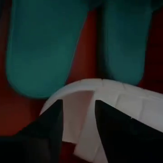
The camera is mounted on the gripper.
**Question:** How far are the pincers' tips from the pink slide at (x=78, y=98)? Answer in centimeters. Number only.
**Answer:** 3.3

